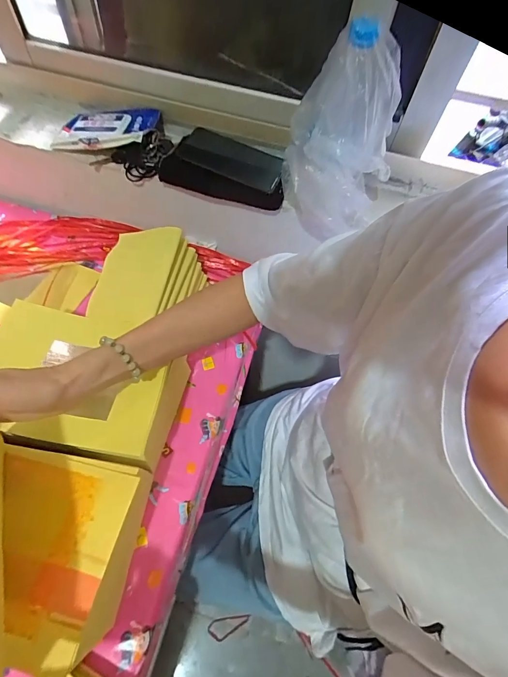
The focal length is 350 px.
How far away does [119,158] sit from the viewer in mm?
577

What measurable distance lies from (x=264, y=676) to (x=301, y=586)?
65.7cm

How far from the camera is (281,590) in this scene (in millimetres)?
522

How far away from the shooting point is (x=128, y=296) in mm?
627

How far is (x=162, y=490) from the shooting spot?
456 mm

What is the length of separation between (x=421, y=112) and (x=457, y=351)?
1.501 ft

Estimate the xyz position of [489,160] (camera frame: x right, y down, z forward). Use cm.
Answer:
(81.0, -61.2, 119.9)

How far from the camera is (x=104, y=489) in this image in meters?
0.356

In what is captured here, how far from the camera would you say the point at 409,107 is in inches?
19.69

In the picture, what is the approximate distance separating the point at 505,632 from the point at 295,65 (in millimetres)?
1127

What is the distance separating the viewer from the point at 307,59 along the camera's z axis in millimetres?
879

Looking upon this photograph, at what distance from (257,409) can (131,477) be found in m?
0.355

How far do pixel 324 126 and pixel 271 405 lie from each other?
0.470m

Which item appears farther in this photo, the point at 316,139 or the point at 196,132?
the point at 196,132

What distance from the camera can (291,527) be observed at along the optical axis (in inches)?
21.44

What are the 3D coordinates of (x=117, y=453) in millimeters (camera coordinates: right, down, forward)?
(-153, 129, 391)

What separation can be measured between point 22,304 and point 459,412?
0.495m

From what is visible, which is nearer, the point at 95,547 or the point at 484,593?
the point at 484,593

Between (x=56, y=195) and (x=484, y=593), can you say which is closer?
(x=484, y=593)

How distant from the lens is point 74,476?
362 mm

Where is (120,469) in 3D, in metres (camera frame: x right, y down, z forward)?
(-0.140, 0.137, 0.366)

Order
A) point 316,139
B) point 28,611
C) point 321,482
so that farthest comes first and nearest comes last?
point 321,482
point 316,139
point 28,611

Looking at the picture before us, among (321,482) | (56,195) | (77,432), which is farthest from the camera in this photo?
(56,195)
